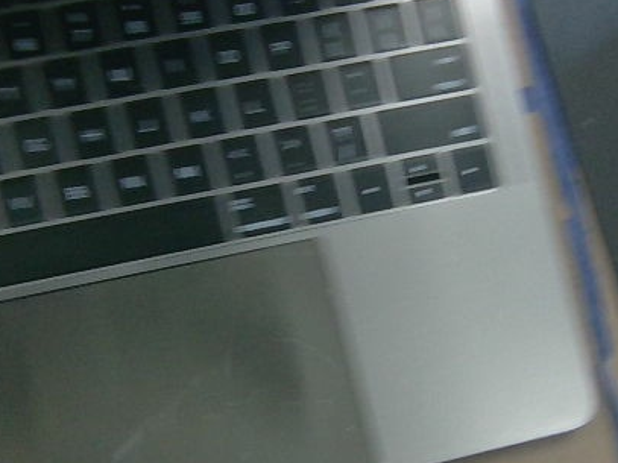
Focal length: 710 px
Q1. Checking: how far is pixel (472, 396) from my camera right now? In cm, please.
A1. About 24.6 cm.

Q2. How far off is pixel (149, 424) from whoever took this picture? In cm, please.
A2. Pixel (149, 424) sits about 24.1 cm away.

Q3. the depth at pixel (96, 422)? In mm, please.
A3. 241 mm.

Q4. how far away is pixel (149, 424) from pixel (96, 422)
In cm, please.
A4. They're about 1.8 cm apart.

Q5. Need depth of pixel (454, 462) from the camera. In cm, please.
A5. Looks like 24.8 cm.

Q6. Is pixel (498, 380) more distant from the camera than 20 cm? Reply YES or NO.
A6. YES

